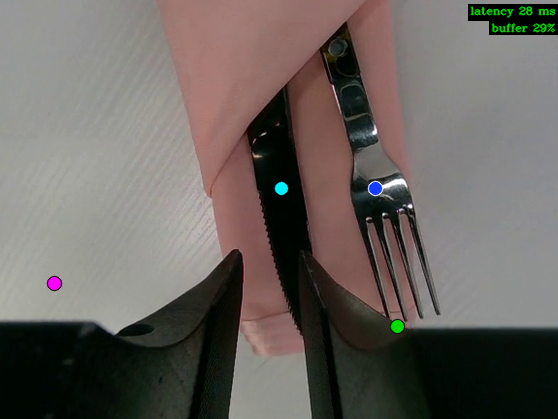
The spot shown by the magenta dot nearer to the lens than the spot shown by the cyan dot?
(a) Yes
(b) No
b
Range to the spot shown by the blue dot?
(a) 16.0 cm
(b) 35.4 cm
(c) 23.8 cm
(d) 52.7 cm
a
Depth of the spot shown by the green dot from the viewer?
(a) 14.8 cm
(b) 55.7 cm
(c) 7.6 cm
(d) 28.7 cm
c
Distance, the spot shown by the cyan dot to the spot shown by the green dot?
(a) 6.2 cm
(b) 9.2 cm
b
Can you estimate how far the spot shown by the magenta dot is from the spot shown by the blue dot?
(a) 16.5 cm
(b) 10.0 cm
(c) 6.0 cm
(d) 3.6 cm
a
